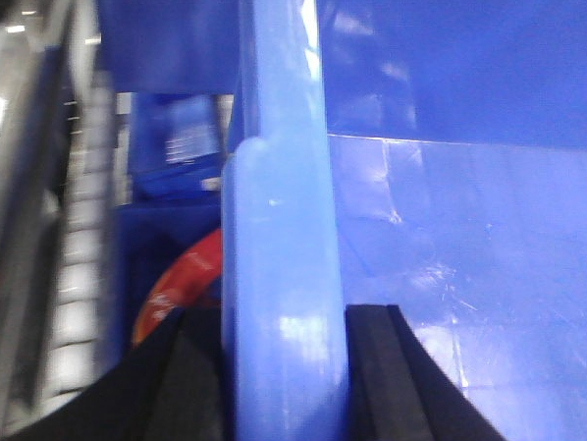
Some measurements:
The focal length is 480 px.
Q: Quick one: depth of the large glossy royal-blue plastic bin at (464,295)? I need it in cm. Leave out the unit.
A: 29.7
Q: Quick one: depth of point (304,364)? I need it in cm. Leave out the unit.
A: 8.5
Q: Quick one: depth of point (109,144)? I need it in cm. Leave out the unit.
A: 53.1
Q: Quick one: depth of point (126,421)? I need it in cm. Leave out the unit.
A: 7.0
Q: Quick one: depth of point (338,34)? I need it in cm. Leave out the unit.
A: 23.9
Q: Quick one: depth of point (519,50)? I need it in cm. Leave out the unit.
A: 26.3
Q: How far back from the lens is point (524,234)? I need it in cm. Leave out the unit.
A: 32.3
Q: Distance from the large glossy royal-blue plastic bin at (464,295) to point (79,257)? I need it in cm. Leave out the unit.
A: 33.3
